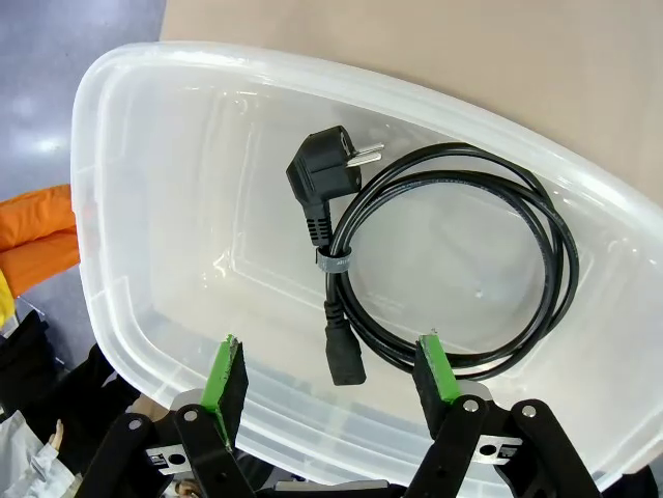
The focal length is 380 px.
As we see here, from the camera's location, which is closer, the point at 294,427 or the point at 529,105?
the point at 529,105

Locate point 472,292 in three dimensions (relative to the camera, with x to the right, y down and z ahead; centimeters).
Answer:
(9.7, 2.4, 24.2)

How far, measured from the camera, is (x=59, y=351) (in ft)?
7.886

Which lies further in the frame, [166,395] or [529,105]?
[166,395]

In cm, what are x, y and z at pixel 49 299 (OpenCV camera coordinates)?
(-197.0, 29.5, 210.7)

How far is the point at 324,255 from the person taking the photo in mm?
222

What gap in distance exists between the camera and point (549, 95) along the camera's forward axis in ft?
0.584

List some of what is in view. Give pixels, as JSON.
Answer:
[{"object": "coiled power cord", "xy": [456, 259]}]

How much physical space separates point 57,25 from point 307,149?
6.308 feet

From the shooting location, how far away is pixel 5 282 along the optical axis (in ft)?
2.551

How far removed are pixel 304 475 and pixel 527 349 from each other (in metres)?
0.161

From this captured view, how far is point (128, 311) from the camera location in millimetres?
221

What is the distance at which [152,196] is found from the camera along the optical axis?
0.683 ft

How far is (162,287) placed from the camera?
249 millimetres

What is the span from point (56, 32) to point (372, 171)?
1.936 m

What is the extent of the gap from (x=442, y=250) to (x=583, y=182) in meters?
0.137

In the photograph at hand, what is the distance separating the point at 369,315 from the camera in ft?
0.813

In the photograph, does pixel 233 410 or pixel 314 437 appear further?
pixel 314 437
